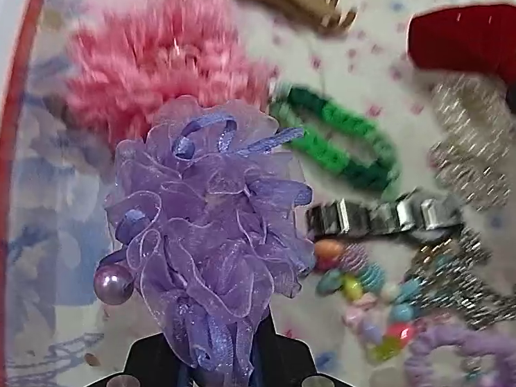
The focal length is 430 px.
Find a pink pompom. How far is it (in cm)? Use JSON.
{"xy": [161, 58], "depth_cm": 17.9}
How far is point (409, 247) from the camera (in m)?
0.197
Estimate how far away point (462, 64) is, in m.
0.216
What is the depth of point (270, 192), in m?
0.114
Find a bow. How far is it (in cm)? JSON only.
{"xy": [474, 36], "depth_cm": 21.0}
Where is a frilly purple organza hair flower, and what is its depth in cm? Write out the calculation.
Pixel: (209, 216)
Edge pixels: (117, 187), (300, 285)
Apparent span = √((300 − 117)² + (285 − 187)²) = 208 px
Physical span ≈ 5.3 cm
Depth = focal length × physical span ÷ apparent span = 430 × 5.3 ÷ 208 = 11.0 cm
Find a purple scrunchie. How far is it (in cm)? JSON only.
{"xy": [479, 376], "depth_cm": 14.0}
